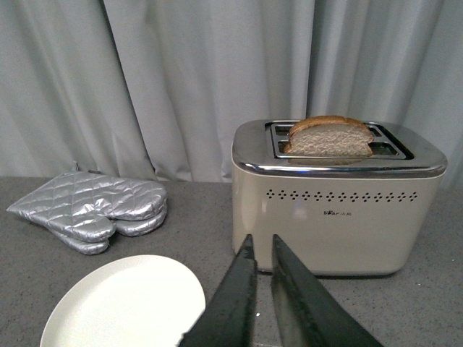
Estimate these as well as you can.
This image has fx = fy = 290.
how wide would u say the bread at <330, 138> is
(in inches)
1.9 inches wide.
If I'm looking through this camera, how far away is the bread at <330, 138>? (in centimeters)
33.1 centimeters or so.
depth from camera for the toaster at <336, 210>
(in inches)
It's roughly 13.4 inches from the lens.
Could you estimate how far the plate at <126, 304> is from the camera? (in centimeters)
The plate at <126, 304> sits about 37.8 centimeters away.
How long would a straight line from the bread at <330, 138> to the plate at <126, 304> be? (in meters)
Straight line: 0.334 meters.
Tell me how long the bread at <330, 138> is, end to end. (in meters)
0.095 meters end to end.
